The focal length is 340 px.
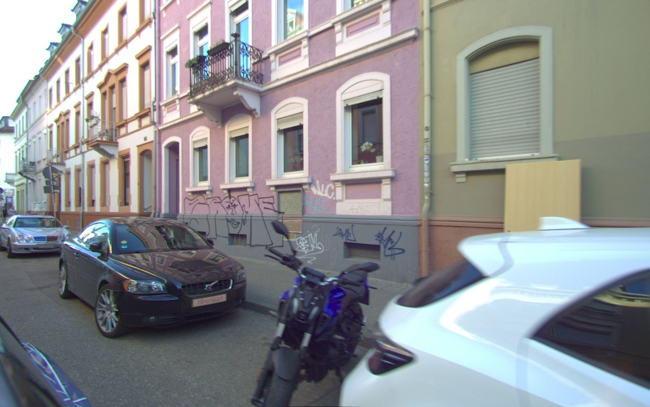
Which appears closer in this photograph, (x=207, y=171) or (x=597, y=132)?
(x=597, y=132)

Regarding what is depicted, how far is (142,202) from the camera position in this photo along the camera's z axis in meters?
14.4

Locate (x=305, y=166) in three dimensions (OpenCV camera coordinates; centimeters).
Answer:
(-33, -78, 768)

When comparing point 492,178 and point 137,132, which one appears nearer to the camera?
point 492,178

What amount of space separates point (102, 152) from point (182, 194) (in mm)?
7986

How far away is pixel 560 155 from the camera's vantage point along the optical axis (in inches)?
176

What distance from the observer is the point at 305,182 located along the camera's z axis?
300 inches

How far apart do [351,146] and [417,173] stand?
1.71 metres

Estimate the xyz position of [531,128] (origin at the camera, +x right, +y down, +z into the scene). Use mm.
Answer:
(3086, -1051, 4937)

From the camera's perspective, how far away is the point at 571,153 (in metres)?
4.45

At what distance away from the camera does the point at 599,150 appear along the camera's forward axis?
4242mm

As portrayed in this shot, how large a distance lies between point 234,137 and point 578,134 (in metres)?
8.08

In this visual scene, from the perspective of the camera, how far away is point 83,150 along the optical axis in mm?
20095

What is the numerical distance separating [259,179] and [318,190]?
2.09m

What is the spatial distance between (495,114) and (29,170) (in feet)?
124

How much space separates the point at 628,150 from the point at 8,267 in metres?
13.3

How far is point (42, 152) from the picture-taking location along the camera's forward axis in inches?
1122

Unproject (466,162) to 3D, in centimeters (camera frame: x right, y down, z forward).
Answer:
(227, -60, 524)

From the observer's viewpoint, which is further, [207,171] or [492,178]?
[207,171]

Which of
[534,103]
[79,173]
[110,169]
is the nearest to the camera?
[534,103]

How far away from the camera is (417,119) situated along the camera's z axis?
19.5ft

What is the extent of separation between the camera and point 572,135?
4.44 meters

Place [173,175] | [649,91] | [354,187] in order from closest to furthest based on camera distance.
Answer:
[649,91]
[354,187]
[173,175]
